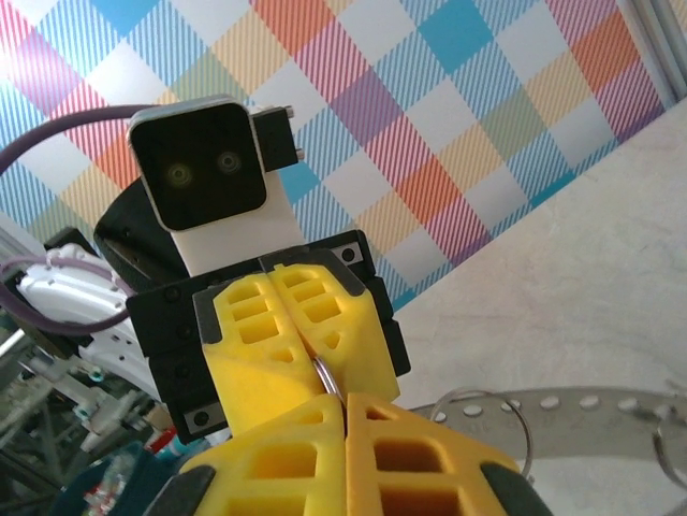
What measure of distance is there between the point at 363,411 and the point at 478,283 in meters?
0.601

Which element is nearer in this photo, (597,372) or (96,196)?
(597,372)

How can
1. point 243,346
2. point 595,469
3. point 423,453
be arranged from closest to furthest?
point 423,453
point 243,346
point 595,469

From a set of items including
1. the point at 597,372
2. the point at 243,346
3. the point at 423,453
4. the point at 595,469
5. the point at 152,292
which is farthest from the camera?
the point at 597,372

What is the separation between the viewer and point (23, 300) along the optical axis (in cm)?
39.4

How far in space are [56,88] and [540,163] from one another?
787 millimetres

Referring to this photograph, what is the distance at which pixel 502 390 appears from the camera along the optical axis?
46.7cm

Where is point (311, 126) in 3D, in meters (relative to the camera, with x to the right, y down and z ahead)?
(-0.043, -0.213, 0.675)

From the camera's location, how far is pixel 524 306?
0.541 meters

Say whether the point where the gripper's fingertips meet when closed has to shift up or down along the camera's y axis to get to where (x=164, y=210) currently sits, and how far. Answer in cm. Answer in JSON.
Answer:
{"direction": "up", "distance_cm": 5.3}

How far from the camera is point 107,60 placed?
0.623 metres

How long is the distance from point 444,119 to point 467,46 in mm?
112

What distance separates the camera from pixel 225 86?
25.43 inches

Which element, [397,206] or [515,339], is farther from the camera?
[397,206]

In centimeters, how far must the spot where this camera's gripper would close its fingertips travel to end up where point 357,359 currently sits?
1.7

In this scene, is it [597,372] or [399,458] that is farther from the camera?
[597,372]

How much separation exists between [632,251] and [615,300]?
0.252 ft

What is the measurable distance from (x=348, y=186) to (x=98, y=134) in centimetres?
40.7

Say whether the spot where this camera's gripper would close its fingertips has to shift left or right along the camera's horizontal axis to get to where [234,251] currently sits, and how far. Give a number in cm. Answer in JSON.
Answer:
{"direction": "left", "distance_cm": 4.3}

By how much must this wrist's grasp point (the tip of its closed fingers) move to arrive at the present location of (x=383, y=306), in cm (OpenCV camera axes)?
(1.7, -1.5, 8.4)

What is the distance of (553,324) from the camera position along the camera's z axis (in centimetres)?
48.8

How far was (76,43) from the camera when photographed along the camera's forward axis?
613 millimetres

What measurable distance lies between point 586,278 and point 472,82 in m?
0.357

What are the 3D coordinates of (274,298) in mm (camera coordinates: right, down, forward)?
(-20, 12, 129)

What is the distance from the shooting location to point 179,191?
0.493ft

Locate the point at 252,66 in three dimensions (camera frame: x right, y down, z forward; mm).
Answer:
(-130, -294, 639)

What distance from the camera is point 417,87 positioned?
66.5cm
